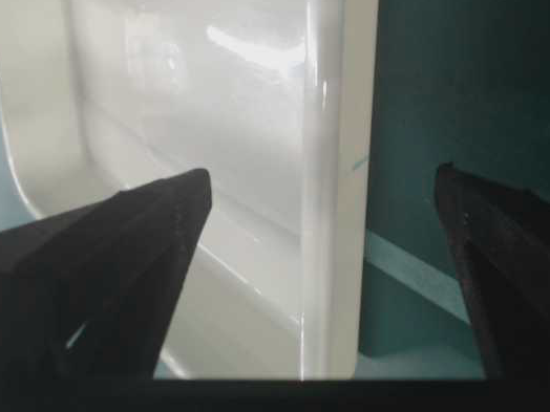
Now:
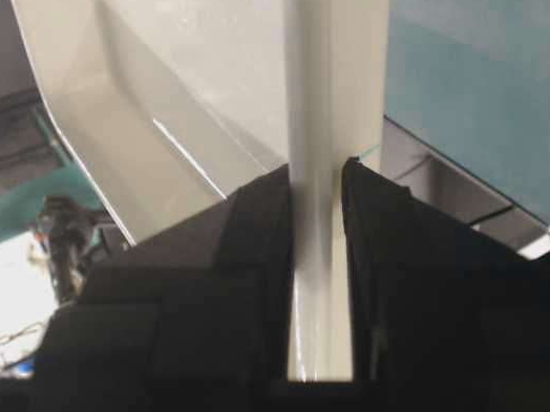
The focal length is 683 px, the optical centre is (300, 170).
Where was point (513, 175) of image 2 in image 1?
out of view
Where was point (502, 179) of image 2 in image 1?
out of view
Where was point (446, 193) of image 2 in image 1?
out of view
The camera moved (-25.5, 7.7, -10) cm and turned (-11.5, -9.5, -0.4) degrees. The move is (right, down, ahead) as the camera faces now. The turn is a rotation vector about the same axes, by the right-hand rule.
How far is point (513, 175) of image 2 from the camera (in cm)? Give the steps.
Match in image 1: out of view, so can't triangulate
Depth ≈ 65.9 cm
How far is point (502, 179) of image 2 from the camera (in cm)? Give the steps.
Match in image 1: out of view, so can't triangulate
Depth ≈ 67.7 cm
